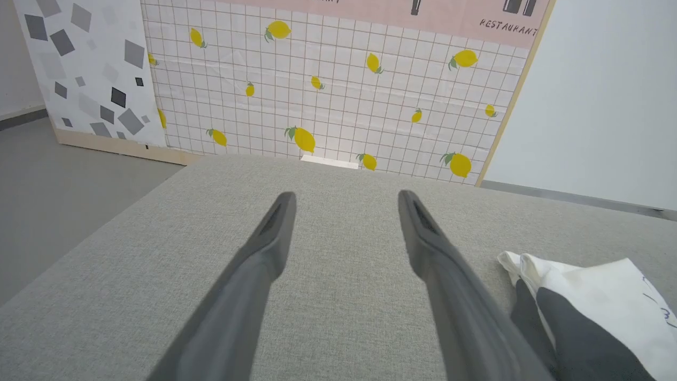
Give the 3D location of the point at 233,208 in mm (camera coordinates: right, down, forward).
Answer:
(-141, 24, 351)

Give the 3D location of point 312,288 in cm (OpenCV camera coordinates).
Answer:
(-2.6, 9.4, 25.5)

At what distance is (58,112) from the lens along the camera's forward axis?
1.05m

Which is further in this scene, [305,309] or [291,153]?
[291,153]

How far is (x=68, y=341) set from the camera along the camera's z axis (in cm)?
19.1

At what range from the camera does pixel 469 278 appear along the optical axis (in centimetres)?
8.2

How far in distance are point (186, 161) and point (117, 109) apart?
0.33 meters

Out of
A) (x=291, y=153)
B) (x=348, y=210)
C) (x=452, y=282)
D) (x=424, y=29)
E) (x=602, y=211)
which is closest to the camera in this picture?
(x=452, y=282)

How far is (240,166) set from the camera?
467 mm

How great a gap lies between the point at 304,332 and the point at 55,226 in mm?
1019

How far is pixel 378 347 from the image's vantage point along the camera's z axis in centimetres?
21.6

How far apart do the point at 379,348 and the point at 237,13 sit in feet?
3.20

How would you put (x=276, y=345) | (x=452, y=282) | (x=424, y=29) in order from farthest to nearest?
(x=424, y=29) > (x=276, y=345) > (x=452, y=282)

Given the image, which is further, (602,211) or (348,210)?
(602,211)

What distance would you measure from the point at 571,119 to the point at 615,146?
25.9cm

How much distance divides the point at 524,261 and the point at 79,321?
0.42 metres

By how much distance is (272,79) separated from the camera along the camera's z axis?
90.2 centimetres

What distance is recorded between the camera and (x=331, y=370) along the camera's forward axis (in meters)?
0.20

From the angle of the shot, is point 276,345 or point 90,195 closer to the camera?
point 276,345

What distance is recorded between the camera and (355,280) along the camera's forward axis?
0.27 m

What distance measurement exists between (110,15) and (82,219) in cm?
69.6

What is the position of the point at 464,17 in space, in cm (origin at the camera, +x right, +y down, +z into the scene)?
(37.5, -51.6, 75.5)

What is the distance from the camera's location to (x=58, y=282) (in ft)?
0.76
